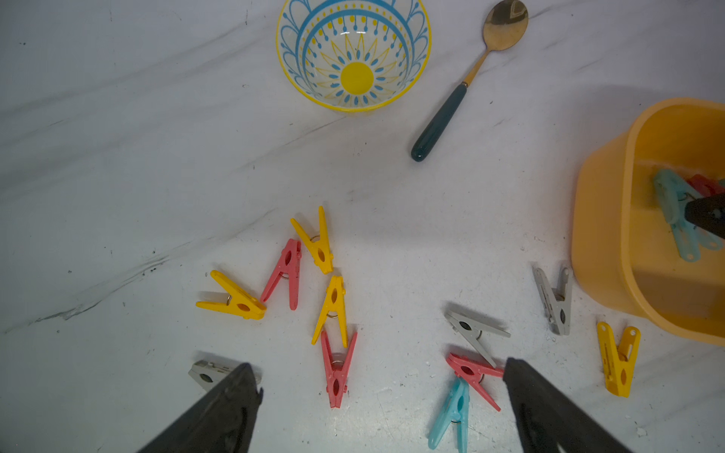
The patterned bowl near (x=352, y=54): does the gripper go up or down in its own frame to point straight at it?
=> up
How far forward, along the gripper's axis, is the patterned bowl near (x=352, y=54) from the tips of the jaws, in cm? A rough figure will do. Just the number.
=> 22
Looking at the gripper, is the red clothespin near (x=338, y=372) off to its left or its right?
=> left
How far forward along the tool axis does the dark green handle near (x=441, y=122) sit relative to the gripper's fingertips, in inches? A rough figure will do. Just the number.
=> 7
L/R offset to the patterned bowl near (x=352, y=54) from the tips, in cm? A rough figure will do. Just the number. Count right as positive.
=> -2
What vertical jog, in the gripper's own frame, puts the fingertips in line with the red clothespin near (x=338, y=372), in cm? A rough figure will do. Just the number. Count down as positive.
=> 10
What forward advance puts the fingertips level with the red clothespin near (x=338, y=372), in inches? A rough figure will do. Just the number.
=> 3
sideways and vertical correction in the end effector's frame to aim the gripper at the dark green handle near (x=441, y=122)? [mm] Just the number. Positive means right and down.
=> (64, -63)
